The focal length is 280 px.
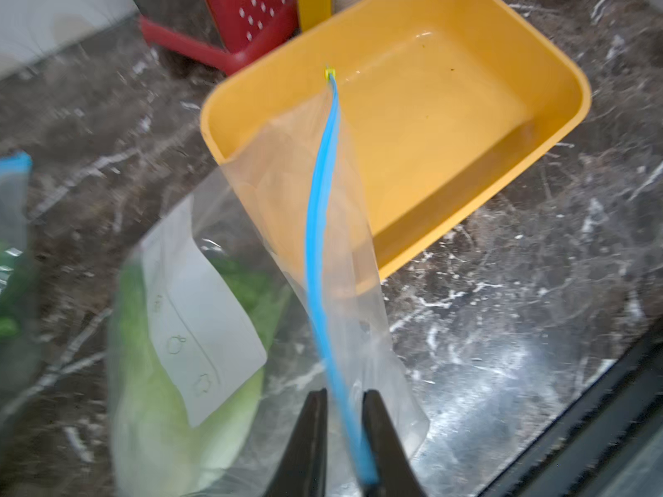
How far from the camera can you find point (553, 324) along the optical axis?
279 mm

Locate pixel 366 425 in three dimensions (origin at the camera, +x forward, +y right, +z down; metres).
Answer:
(0.077, 0.010, 0.046)

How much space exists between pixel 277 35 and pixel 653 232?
1.627 ft

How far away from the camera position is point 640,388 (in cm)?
25.9

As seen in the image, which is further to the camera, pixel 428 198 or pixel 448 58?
pixel 448 58

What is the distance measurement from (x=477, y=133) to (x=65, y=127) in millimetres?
531

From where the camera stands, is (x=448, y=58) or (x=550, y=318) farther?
(x=448, y=58)

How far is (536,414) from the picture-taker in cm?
25.8

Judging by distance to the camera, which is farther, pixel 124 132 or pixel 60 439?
pixel 124 132

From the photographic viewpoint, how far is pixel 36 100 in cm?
39.0

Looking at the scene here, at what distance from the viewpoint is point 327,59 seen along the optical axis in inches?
13.03

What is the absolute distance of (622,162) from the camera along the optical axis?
0.32 m

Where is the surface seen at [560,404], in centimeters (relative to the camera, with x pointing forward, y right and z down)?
(25.9, 22.2, 14.1)

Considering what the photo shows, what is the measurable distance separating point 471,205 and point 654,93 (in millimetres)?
353

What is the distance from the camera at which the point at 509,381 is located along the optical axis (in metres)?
0.27

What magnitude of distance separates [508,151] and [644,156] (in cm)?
16.7

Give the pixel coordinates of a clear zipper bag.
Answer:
[348, 240]

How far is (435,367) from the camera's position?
0.27 metres
